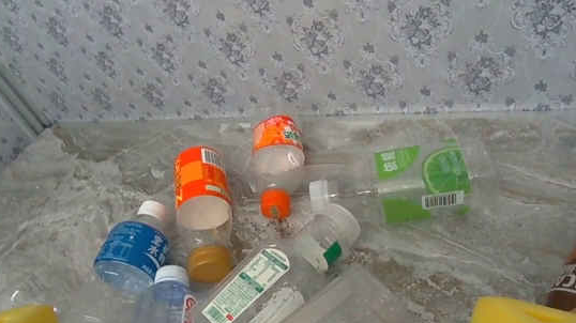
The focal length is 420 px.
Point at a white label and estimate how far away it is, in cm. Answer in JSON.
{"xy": [270, 264], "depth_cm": 33.3}
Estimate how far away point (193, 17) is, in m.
0.54
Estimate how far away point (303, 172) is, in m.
0.46
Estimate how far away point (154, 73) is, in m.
0.63
